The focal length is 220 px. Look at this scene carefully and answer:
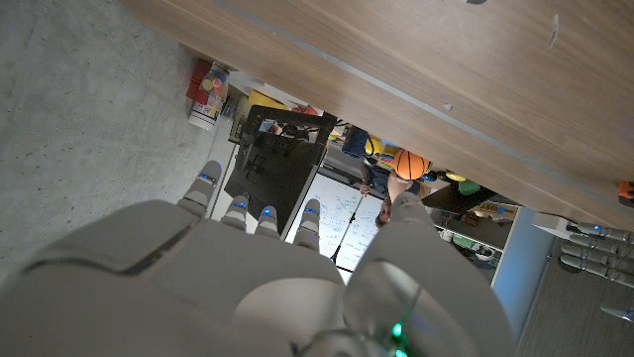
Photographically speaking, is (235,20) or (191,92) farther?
(191,92)

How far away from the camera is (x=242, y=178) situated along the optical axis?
1.085 m

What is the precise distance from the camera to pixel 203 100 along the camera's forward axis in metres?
0.868

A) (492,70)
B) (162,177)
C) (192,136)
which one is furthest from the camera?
(192,136)

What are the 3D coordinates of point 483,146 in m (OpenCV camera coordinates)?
(0.342, -0.069, 0.438)

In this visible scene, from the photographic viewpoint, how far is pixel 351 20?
26.3 centimetres

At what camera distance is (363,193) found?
173.2cm

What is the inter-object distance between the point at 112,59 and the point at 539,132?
2.732 ft

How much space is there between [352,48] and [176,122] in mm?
840

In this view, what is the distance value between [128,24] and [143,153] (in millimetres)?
359

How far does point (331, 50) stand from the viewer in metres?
0.333

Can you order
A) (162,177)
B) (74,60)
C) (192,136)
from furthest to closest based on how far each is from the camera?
(192,136)
(162,177)
(74,60)

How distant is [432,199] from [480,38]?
0.914 meters

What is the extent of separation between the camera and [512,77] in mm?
252

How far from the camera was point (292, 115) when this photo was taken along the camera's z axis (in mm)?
677

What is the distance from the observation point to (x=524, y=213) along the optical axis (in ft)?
5.090

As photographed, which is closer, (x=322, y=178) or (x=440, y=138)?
(x=440, y=138)

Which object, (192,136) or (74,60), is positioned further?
(192,136)

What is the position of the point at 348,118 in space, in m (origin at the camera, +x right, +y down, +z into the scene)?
(0.094, -0.160, 0.581)

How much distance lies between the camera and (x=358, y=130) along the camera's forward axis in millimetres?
798

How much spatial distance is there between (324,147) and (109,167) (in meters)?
0.600

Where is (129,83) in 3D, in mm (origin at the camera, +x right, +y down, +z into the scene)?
(-475, -239, 569)

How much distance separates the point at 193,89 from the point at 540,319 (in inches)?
85.13
